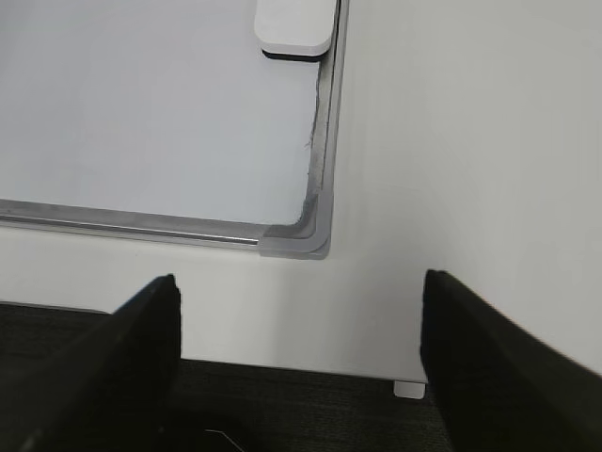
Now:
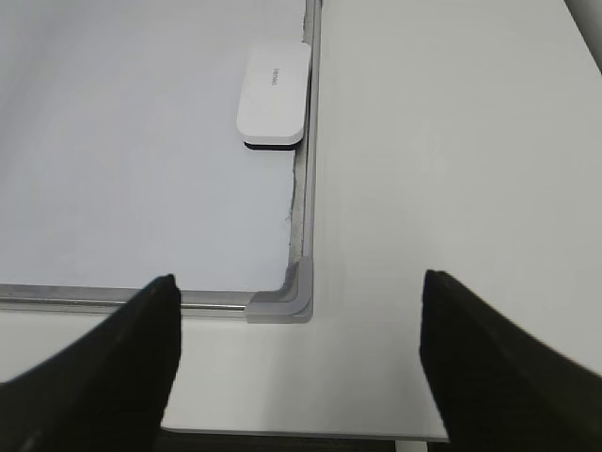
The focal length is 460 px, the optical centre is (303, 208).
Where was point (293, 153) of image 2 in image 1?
[317, 65]
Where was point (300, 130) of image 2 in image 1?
[327, 39]
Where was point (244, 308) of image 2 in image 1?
[257, 242]
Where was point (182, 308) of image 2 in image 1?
[192, 237]
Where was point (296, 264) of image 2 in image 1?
[315, 196]
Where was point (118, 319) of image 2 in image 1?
on the gripper
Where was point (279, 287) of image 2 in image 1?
[295, 221]
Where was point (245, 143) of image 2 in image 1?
[264, 51]
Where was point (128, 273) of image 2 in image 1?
[134, 195]
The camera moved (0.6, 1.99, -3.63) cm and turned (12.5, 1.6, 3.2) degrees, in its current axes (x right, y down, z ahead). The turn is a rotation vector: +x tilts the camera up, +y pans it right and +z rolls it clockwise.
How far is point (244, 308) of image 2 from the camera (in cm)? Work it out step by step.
Same point in image 1: (257, 242)
Lens distortion: small
Without the rotation = (257, 242) rotated by (-12.5, -1.6, -3.2) degrees = (247, 350)
Shift in y = 350 - 308 = 42 px
Pixels from centre = 350 - 208 = 142 px
Depth = (focal length × move down - pixels from centre × move ahead) / shift = (460 × 1.99 - 142 × (-3.63)) / 42 = (915.4 - (-515.46)) / 42 = 1430.86 / 42 = 34.1 cm
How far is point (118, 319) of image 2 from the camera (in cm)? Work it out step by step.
Same point in image 1: it moves with the camera, so can't triangulate
Estimated depth ≈ 9.3 cm
